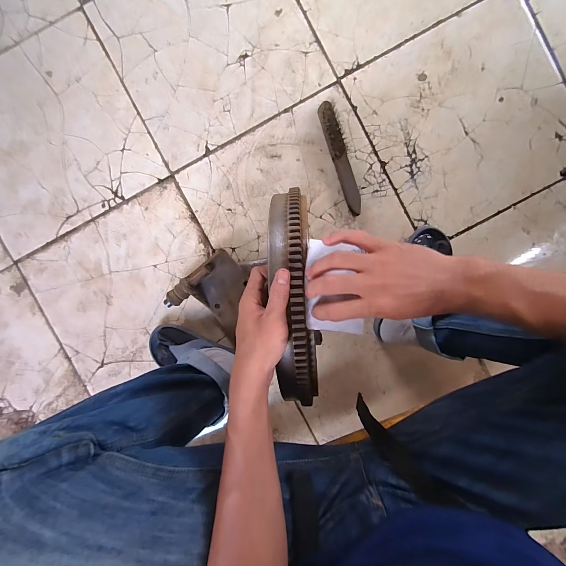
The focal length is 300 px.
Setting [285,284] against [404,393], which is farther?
[404,393]

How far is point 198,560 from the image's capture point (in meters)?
0.282

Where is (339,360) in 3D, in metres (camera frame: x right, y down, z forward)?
(0.123, 0.169, 0.661)

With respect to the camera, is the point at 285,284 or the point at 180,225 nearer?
the point at 285,284

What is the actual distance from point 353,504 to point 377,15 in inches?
32.82

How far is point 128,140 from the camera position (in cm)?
62.7

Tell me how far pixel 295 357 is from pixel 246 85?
1.885 feet

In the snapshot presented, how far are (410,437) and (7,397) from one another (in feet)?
2.768

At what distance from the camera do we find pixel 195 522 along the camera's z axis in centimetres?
29.1

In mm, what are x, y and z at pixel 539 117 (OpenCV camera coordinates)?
(529, -343, 603)

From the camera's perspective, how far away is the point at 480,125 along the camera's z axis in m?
0.603

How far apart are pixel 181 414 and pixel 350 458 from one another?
23.0 cm

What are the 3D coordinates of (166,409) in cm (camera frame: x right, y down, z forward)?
(-14.9, 16.0, 38.4)

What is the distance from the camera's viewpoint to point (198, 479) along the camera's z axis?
0.313 meters

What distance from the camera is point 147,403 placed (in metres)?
0.368

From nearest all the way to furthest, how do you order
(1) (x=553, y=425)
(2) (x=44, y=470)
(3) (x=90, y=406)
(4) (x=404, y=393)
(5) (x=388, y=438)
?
1. (2) (x=44, y=470)
2. (1) (x=553, y=425)
3. (3) (x=90, y=406)
4. (5) (x=388, y=438)
5. (4) (x=404, y=393)

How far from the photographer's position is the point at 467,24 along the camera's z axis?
0.580m

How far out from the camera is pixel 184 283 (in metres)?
0.602

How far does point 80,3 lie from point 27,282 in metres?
0.609

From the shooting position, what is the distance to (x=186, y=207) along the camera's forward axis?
0.640 m

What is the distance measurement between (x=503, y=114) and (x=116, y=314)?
92.7 cm

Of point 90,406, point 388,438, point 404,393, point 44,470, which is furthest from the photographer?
point 404,393

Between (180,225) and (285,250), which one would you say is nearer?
(285,250)
